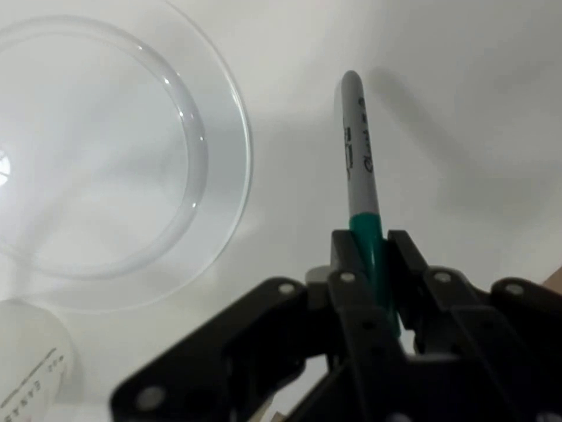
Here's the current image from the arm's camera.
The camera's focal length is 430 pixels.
[INFO] true distance the marker at pixel [359, 146] to the surface at [534, 34]: 13.0 centimeters
[INFO] the surface at [487, 166] depth estimate: 24.8 centimeters
[INFO] viewer distance to the marker at pixel [359, 146]: 19.1 centimeters
